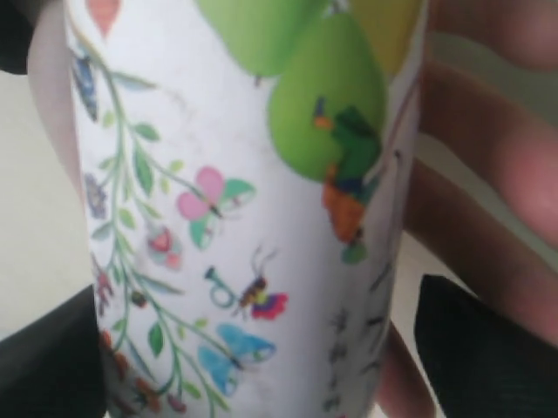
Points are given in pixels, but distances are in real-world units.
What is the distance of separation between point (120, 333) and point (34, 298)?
308mm

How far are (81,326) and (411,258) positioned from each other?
12.6 cm

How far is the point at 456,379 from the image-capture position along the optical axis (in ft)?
0.319

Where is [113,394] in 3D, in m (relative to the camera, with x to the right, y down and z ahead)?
(-0.035, 0.044, 0.093)

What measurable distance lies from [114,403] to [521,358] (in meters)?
0.082

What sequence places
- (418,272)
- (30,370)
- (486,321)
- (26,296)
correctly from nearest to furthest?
(30,370) < (486,321) < (418,272) < (26,296)

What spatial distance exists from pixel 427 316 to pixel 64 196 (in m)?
0.227

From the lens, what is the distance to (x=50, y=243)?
295mm

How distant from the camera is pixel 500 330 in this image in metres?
0.087

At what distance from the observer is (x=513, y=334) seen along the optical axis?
8.6 centimetres

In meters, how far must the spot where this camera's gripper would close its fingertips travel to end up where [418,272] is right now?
0.077

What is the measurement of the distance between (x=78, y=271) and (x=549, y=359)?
0.284 meters

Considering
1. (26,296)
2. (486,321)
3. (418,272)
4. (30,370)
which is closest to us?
(30,370)

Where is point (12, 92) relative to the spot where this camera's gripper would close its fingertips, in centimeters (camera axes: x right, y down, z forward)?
(-15.0, -8.6, 12.4)

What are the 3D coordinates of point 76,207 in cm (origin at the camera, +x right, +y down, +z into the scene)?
(-12.2, 1.1, 26.3)

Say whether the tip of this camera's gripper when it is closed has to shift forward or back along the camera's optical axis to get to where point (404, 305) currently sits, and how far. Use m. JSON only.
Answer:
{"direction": "forward", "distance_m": 0.064}

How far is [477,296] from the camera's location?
103mm

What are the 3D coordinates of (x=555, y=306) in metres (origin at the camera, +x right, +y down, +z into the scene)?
(0.057, 0.024, 0.088)

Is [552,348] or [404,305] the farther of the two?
[404,305]

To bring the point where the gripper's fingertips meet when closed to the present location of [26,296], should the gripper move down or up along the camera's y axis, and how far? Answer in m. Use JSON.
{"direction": "down", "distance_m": 0.054}

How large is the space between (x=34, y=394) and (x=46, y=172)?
21.9cm

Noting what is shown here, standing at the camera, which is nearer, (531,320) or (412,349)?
(531,320)

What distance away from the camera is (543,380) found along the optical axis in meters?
0.070

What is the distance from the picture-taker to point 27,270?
1.072ft

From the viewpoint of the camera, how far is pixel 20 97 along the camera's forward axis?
9.52 inches

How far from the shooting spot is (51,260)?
30.4 centimetres

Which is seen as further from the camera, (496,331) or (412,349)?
(412,349)
